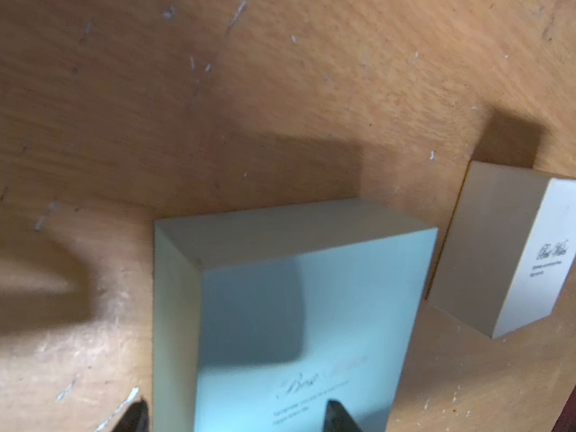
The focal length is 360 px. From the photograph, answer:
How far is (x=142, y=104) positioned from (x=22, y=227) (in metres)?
0.044

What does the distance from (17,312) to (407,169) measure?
0.539 feet

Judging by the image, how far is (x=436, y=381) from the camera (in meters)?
0.287

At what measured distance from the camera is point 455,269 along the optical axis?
8.81 inches

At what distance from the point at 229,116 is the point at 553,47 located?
209mm

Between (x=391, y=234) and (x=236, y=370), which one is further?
(x=391, y=234)

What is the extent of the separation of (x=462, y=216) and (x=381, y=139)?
0.085 metres

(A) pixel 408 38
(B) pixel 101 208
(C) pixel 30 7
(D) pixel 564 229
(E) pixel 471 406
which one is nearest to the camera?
(C) pixel 30 7

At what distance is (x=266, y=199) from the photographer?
0.434 ft

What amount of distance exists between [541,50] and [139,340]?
247 millimetres

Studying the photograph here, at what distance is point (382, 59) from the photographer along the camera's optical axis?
0.482ft

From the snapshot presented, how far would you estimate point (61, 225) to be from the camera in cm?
8.9

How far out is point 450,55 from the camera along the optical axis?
17.4cm

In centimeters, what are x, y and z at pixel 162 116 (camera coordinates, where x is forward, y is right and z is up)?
(9.8, -3.6, 2.7)

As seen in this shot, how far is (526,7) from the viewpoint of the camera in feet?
0.654

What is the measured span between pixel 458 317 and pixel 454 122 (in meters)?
0.101

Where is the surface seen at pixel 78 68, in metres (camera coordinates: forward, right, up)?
(0.080, -0.052, 0.034)

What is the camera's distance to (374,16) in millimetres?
138

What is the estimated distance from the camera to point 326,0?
0.122m

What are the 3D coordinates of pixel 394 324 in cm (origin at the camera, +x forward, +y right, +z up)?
(13.9, 3.6, -3.6)

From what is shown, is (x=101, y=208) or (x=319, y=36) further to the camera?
(x=319, y=36)

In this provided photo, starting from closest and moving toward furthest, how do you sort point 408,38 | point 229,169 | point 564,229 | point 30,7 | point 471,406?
point 30,7 < point 229,169 < point 408,38 < point 564,229 < point 471,406

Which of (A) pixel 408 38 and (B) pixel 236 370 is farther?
(A) pixel 408 38
